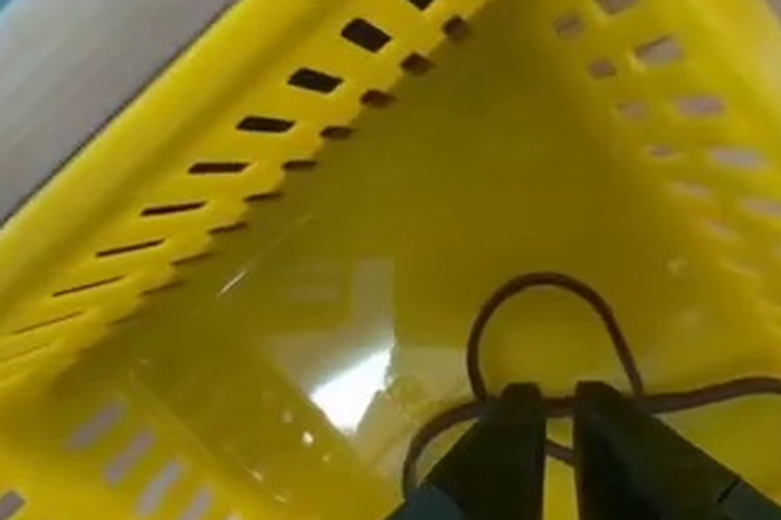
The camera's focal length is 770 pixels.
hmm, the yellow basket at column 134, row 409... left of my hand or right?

left

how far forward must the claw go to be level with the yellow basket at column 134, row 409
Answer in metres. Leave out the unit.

0.016

